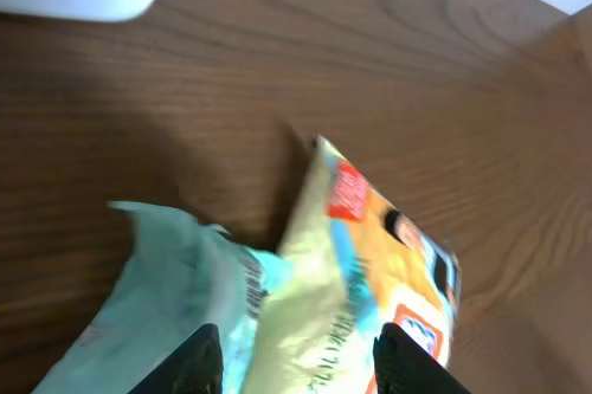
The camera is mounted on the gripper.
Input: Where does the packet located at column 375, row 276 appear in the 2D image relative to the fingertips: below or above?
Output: Above
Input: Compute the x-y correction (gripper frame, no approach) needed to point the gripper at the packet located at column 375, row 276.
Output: Right by 0.033 m, down by 0.020 m
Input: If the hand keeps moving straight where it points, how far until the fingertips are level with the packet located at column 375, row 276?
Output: 0.057 m
